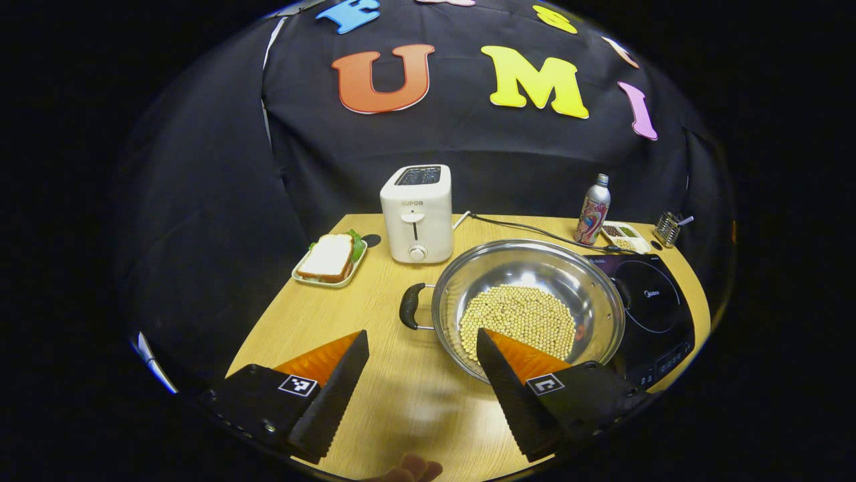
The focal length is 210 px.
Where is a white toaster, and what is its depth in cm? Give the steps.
Pixel: (417, 188)
Opposite edges: (384, 215), (451, 212)
Apparent size = √((451 − 384)² + (215 − 212)²) = 67 px
Physical size ≈ 10.8 cm
Distance from the camera = focal length × physical size / apparent size = 210 × 10.8 / 67 = 33.9 cm
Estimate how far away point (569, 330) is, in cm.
23.5
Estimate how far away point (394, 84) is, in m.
0.429
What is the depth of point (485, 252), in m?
0.321
